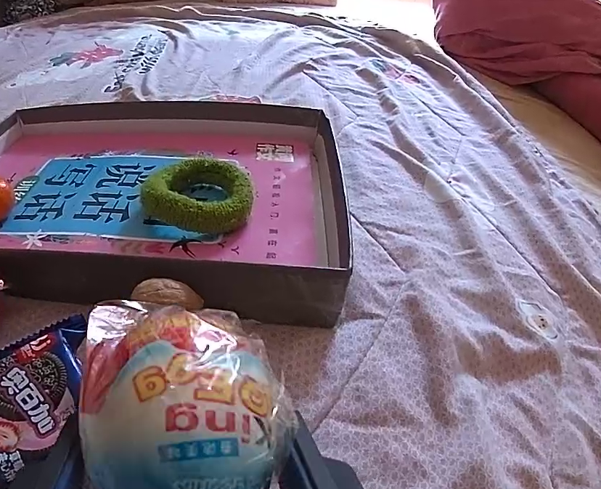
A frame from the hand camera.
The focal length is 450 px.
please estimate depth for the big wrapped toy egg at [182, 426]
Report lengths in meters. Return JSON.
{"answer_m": 0.081}
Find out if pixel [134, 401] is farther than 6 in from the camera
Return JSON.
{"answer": false}
